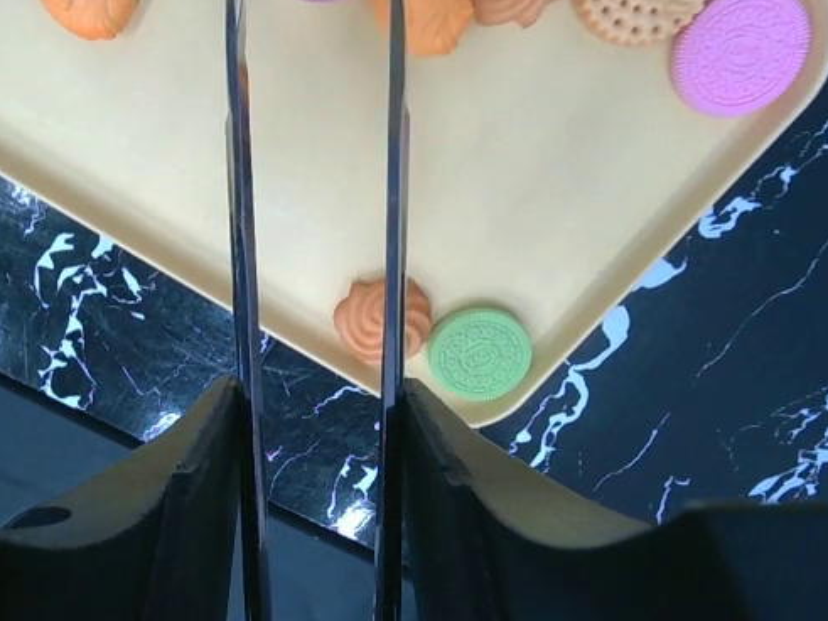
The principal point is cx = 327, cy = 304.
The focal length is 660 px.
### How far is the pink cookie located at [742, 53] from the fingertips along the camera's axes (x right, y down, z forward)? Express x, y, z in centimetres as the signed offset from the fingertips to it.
[14.8, -10.8, 8.1]

